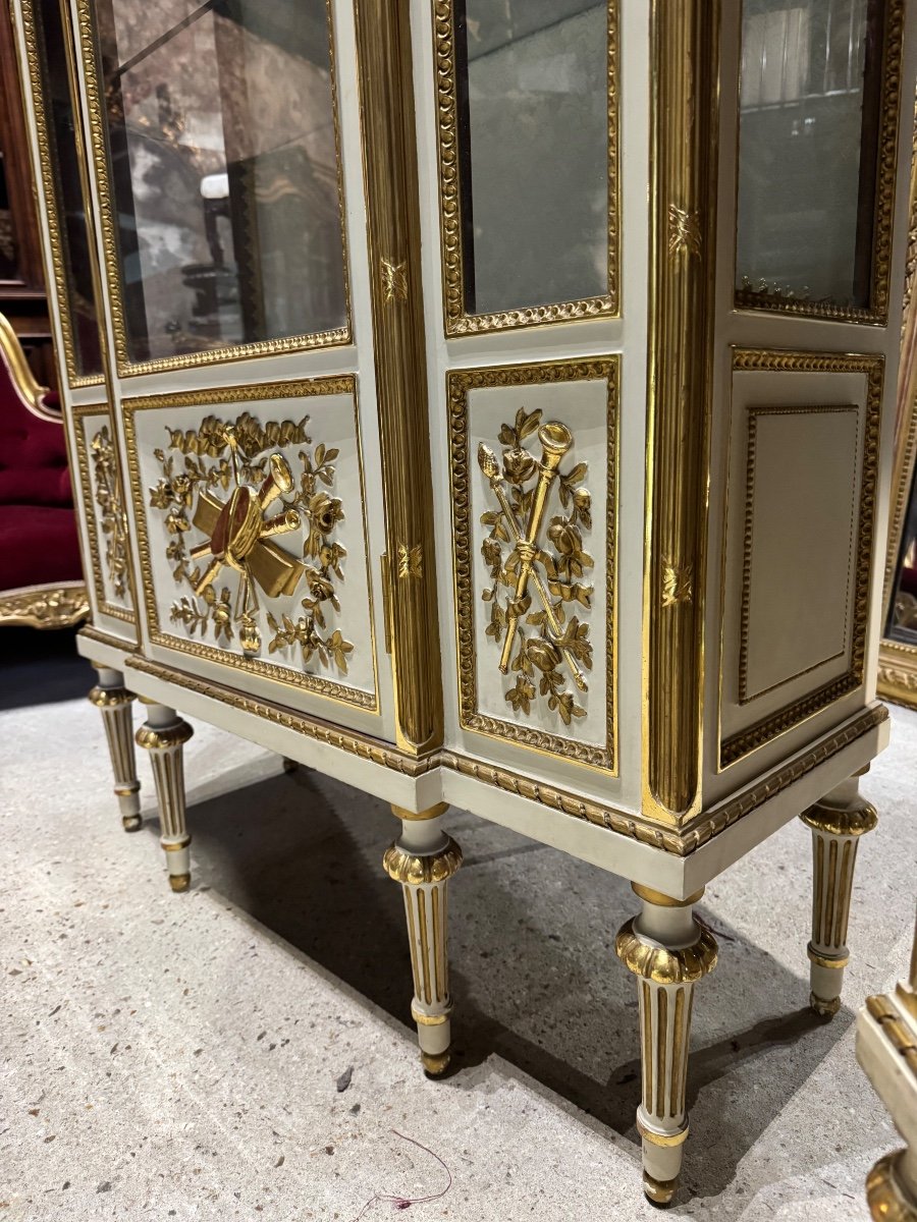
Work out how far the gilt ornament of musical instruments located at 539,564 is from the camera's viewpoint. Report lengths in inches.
About 40.6 inches
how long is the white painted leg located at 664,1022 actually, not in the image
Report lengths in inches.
About 9.9 inches
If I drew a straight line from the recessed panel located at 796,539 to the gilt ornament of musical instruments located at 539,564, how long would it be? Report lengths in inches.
About 8.4 inches
